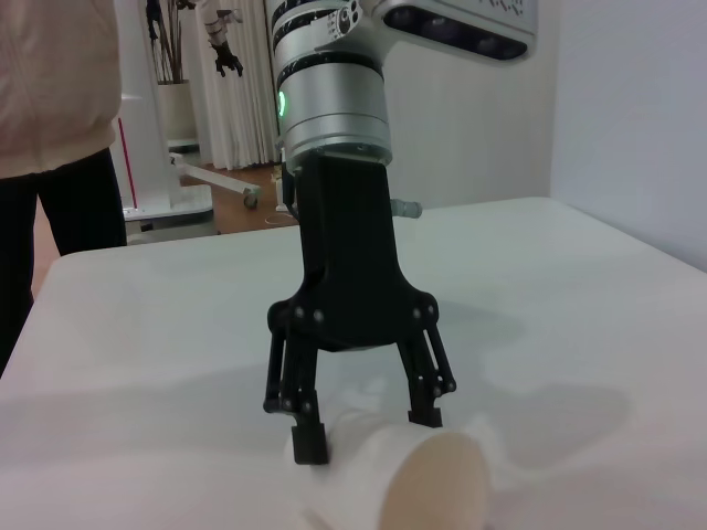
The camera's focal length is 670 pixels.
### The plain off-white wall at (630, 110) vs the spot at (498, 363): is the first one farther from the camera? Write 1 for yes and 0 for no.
1

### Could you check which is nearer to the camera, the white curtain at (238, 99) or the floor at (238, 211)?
the floor

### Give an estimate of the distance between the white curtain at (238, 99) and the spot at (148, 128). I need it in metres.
around 1.181 m

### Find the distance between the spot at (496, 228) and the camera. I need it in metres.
around 0.755 m

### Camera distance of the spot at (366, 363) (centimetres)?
around 49.3 cm

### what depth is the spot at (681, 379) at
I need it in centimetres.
around 45.9 cm

